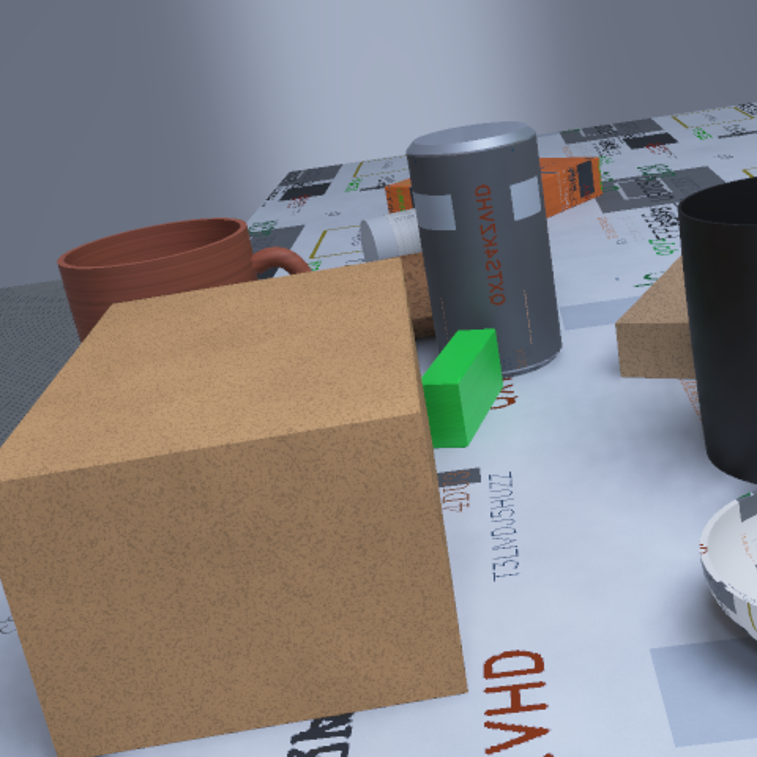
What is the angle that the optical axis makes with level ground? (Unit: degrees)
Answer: 19
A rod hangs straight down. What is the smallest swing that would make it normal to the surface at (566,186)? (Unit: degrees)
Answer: 90
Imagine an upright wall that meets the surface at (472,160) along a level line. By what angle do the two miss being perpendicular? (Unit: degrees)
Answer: 89
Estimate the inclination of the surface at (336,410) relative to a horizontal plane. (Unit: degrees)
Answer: 0
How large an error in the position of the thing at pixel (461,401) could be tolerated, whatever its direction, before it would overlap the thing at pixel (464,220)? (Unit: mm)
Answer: 8
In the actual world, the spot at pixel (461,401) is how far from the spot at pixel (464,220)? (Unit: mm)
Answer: 103
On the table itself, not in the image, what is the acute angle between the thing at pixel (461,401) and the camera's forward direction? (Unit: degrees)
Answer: 22
